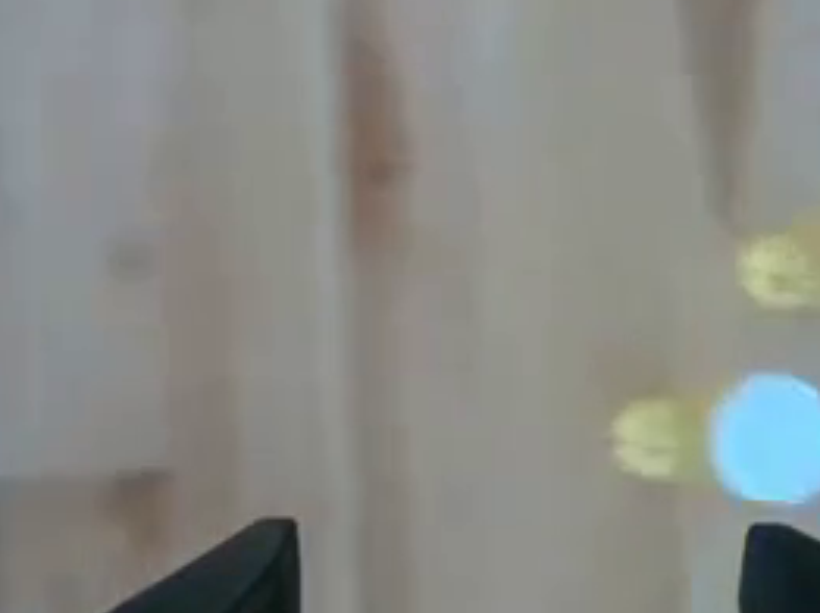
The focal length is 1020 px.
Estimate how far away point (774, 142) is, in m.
0.284
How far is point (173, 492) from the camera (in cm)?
23.9
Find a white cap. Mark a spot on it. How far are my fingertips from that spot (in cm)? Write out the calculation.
Where the fingertips would meet: pixel (543, 574), depth ≈ 11.0 cm
White cap: pixel (777, 423), depth ≈ 21.4 cm
Forward = object depth - fingertip depth = 21.4 - 11.0 = 10.4 cm
Right of the fingertips ≈ 5.9 cm
Down from the fingertips ≈ -1.3 cm
Total distance = √(forward² + right² + down²) = √(10.4² + 5.9² + (-1.3)²) = 12.0 cm
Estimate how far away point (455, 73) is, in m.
0.259
